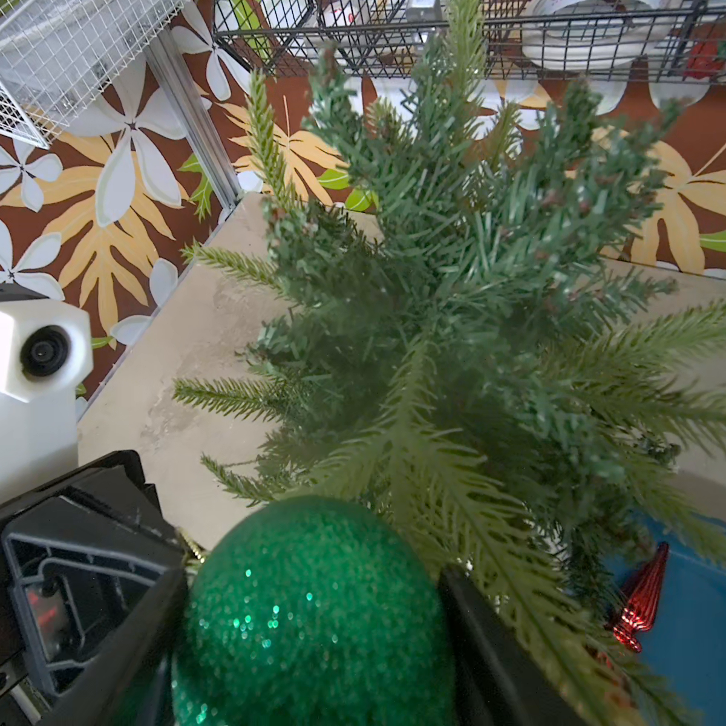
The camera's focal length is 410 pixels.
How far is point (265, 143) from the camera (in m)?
0.17
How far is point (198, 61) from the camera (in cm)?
61.0
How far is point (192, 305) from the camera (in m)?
0.67
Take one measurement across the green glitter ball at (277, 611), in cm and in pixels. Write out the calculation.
True span: about 4.8 cm
Opposite edges: (186, 611), (442, 611)
Span in pixels = 442 - 186 = 256 px
